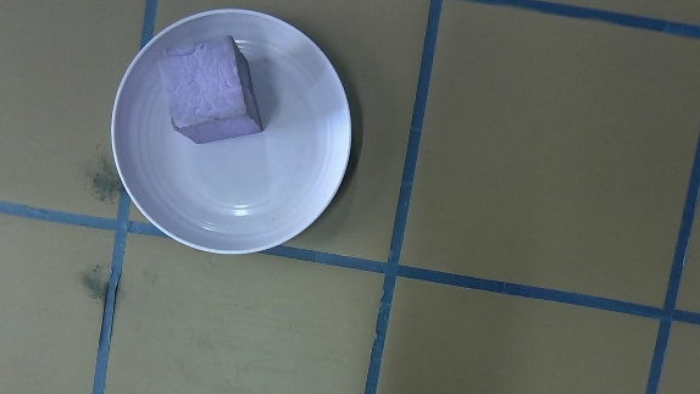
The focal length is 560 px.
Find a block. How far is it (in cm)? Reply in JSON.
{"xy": [206, 77], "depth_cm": 42.7}
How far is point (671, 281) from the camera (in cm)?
48.5
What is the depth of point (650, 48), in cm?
47.5
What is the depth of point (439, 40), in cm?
48.1
